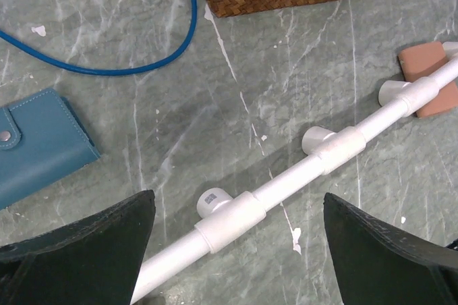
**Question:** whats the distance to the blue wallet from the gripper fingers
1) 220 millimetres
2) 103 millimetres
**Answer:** 1) 220 millimetres

